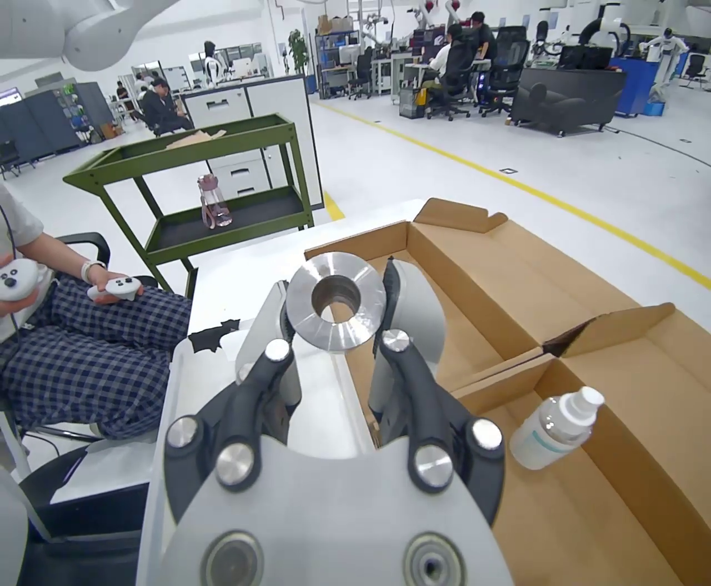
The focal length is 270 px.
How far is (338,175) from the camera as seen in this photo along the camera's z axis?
8.421ft

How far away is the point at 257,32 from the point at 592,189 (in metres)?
6.266

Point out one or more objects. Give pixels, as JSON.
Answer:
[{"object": "metal ring", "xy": [355, 328]}]

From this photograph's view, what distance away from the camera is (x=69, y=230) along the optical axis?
2.310 m

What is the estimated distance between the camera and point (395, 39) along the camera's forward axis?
14.045ft

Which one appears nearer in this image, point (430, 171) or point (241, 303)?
point (241, 303)

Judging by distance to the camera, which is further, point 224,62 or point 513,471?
point 224,62

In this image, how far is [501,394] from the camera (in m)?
0.287

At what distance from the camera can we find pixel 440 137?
3.122 m

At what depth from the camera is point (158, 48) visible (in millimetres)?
4568

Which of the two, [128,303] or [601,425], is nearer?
[601,425]

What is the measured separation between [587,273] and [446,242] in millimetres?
252

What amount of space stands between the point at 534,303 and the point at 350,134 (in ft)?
12.873

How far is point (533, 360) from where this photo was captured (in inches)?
10.72

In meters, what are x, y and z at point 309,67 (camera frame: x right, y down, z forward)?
(-0.700, -4.438, 5.243)

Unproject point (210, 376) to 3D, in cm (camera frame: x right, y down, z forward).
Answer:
(-18.9, 13.1, 37.5)

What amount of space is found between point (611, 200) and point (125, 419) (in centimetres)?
277.1

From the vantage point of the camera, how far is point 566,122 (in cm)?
268.3
